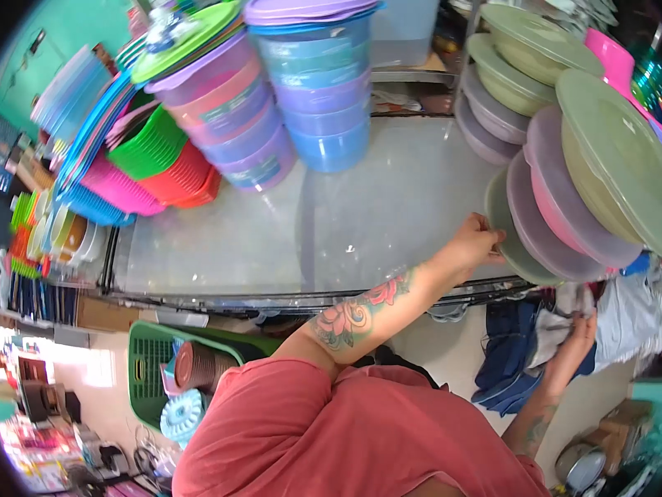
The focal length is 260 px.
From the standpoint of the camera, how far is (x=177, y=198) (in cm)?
48.5

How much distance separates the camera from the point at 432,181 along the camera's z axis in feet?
2.278

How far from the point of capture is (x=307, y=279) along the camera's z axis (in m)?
0.440

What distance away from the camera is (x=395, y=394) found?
26.6 cm

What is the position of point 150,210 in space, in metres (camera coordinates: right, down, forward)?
(-0.440, -0.093, 0.502)

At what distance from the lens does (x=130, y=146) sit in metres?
0.288

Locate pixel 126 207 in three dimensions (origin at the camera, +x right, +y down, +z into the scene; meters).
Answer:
(-0.493, -0.100, 0.462)

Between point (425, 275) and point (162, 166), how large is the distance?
1.455 ft

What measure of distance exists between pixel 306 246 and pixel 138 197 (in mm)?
397

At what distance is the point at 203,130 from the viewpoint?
12.50 inches

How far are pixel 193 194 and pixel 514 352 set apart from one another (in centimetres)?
143.8

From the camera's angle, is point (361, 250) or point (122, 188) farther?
point (361, 250)

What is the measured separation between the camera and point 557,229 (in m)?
0.200

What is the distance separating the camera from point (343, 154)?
0.493 meters

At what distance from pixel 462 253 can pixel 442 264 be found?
0.103 feet

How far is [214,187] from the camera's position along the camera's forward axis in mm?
509

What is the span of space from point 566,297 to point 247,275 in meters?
0.685

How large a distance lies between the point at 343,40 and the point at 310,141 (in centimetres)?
23.4

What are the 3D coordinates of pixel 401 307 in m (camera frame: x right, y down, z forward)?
(0.089, 0.075, 0.309)
